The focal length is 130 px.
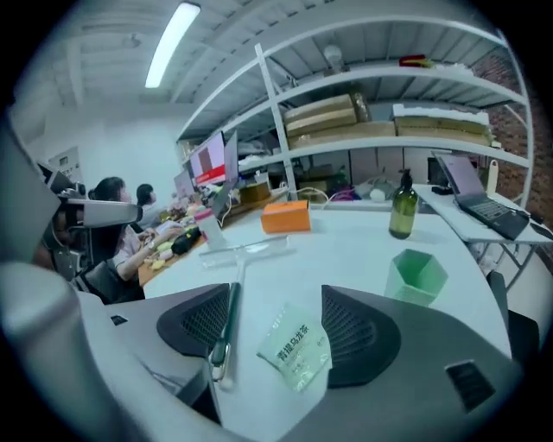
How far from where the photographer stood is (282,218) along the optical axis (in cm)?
42.0

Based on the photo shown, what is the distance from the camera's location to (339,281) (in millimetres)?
226

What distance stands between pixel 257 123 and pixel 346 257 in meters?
1.550

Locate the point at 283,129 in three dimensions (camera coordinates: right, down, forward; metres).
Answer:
(0.055, -0.701, 0.846)

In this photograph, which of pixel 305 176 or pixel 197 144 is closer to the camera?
pixel 305 176

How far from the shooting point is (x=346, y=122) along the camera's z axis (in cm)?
64.8

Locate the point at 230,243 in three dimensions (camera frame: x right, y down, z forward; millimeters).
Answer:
(-167, 75, 454)

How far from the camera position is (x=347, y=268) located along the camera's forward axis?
247 mm

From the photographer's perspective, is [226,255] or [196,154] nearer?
[226,255]

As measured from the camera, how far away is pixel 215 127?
196.0 cm

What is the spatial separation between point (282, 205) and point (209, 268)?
310 mm

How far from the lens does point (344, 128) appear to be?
2.247 feet

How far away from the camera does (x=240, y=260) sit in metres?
0.352

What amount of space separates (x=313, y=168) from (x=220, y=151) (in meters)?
0.821

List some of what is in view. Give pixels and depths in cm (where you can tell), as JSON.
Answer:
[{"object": "dark bottle", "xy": [403, 207]}, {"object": "green cup", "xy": [414, 276]}, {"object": "white table", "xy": [345, 251], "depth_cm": 29.4}, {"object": "dark green pen", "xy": [232, 309]}, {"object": "clear strip", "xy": [245, 251]}, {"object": "orange box", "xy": [286, 217], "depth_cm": 41.4}]

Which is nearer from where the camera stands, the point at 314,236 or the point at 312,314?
the point at 312,314

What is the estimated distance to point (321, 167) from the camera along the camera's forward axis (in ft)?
3.673

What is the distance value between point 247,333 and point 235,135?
2.366 feet
